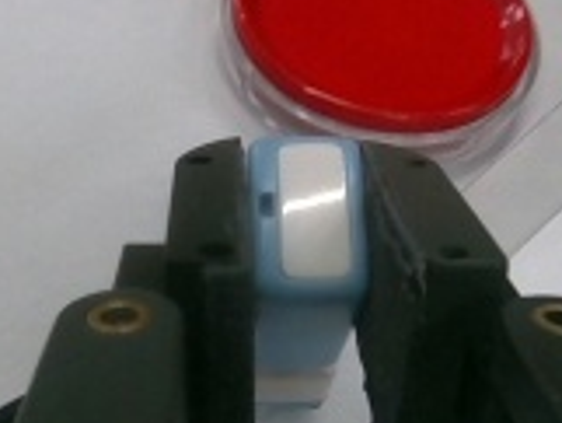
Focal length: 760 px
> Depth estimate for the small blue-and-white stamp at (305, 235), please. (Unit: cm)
10.4 centimetres
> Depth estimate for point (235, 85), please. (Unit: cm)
19.2 centimetres
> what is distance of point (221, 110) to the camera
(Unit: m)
0.186 metres
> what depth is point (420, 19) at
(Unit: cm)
19.5 centimetres
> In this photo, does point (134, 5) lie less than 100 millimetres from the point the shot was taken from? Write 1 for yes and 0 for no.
0
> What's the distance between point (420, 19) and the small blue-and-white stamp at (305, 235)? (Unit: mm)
108 millimetres
